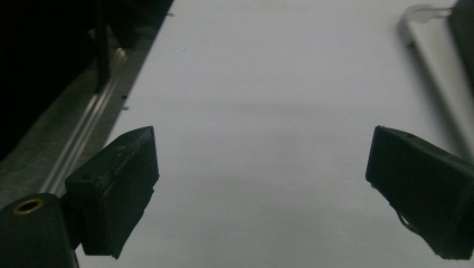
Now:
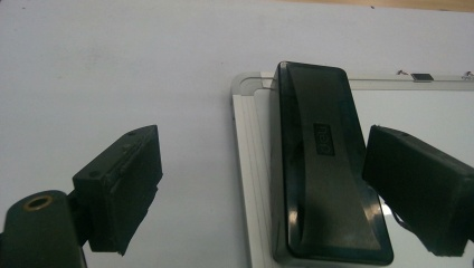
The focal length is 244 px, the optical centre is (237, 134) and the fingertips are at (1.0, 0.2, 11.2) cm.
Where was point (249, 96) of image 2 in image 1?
[424, 23]
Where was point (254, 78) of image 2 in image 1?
[426, 10]
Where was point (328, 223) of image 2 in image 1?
out of view
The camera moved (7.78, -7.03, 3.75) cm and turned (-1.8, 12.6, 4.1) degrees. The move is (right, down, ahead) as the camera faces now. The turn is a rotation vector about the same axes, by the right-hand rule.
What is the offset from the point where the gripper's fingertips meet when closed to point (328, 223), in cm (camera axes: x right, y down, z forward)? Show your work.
Match in image 1: out of view, so can't triangulate
Estimated depth ≈ 11.8 cm
Right of the camera = (x - centre x) × depth / focal length = (328 - 237) × 11.8 / 244 = 4.4 cm
Down from the camera = (y - centre y) × depth / focal length = (223 - 134) × 11.8 / 244 = 4.3 cm
Offset = (right, down, depth) - fingertips = (4.4, 4.3, 11.8) - (1.0, 0.2, 11.2) = (3.4, 4.1, 0.6) cm
Between the fingers? no
